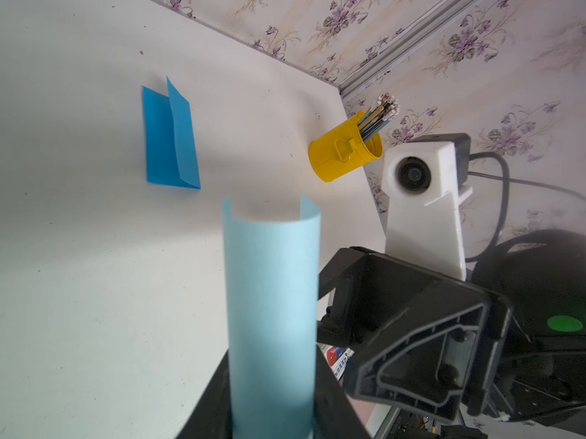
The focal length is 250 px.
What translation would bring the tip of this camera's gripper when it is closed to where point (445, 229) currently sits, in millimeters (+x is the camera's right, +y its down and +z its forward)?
(97, -44, 58)

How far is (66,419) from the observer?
18.2cm

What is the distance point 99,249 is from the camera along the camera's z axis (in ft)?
0.731

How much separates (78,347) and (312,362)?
0.234m

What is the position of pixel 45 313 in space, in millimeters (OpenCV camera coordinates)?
(-202, 72, 187)

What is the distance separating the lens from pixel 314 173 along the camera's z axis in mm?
522

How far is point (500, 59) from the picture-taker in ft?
1.941

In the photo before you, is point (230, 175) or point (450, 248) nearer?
point (450, 248)

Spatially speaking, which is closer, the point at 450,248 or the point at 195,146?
the point at 450,248

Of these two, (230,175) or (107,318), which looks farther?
(230,175)

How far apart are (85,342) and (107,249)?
0.077 meters

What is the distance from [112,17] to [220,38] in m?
0.177

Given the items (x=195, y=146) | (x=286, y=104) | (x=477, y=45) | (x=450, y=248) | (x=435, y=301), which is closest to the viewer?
(x=435, y=301)

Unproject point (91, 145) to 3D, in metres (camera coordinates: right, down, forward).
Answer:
(-0.209, -0.073, 0.239)

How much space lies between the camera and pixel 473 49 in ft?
2.014

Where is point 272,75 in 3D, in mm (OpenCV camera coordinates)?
(-44, -282, 508)

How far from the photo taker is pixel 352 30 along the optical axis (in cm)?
59.6

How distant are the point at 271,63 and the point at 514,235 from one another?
26.64 inches

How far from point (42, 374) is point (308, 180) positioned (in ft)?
1.419

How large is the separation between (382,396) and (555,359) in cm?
13.9

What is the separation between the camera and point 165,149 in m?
0.295

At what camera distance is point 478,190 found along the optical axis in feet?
2.152

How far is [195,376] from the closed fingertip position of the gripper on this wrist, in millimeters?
218

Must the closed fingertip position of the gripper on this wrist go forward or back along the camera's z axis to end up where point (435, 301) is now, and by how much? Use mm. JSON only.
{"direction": "forward", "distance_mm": 36}

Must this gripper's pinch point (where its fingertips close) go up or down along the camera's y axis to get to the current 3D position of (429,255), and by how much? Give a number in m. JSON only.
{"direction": "up", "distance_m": 0.027}

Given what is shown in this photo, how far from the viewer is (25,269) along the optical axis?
18.4 cm

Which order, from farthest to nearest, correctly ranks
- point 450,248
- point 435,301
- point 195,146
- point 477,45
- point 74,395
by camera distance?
1. point 477,45
2. point 195,146
3. point 74,395
4. point 450,248
5. point 435,301
